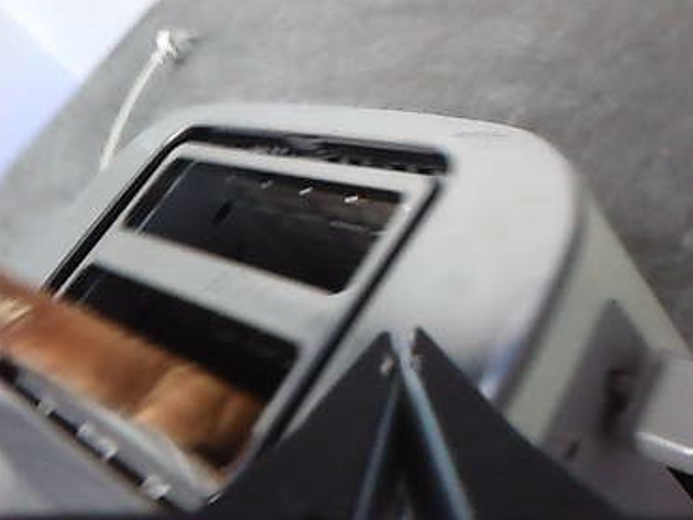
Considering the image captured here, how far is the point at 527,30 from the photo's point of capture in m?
0.588

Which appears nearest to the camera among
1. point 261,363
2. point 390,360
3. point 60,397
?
point 390,360

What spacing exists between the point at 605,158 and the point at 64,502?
326mm

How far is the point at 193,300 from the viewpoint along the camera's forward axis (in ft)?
0.902

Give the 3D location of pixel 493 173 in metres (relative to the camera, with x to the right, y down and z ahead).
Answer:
(0.041, -0.024, 0.230)

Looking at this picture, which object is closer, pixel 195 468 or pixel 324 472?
pixel 324 472

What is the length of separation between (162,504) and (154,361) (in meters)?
0.037

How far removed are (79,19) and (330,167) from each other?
120.8 centimetres

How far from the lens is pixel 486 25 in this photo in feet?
2.038

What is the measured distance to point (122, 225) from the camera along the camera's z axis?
336 millimetres

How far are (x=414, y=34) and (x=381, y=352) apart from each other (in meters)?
0.591

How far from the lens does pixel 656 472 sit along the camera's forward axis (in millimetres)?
243

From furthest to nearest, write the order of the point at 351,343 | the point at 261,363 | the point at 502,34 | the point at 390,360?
the point at 502,34 > the point at 261,363 > the point at 351,343 > the point at 390,360

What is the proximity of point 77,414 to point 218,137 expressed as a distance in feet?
0.397

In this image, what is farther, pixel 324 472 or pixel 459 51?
pixel 459 51

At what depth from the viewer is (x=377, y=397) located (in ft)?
0.349

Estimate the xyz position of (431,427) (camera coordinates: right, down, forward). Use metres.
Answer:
(0.010, 0.019, 0.099)

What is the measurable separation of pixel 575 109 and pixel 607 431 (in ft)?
1.057

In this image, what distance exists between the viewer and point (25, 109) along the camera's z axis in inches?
58.41

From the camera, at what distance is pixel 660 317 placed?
0.247m

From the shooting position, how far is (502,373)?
197 millimetres

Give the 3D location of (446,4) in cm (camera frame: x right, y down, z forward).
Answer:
(8.2, -21.0, 67.5)

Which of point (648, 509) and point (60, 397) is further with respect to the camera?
point (60, 397)
